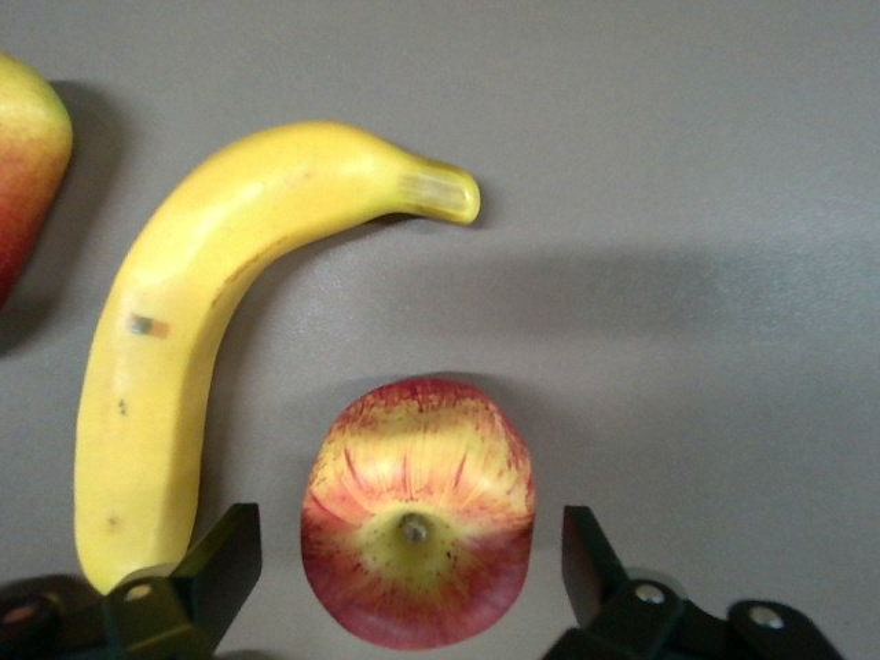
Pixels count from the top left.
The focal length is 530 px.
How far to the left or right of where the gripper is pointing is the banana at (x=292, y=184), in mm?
Something like 36 millimetres left.
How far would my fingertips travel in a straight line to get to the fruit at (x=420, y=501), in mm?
Close to 37 millimetres.
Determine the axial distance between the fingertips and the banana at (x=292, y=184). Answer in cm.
Around 0.6 centimetres to go.
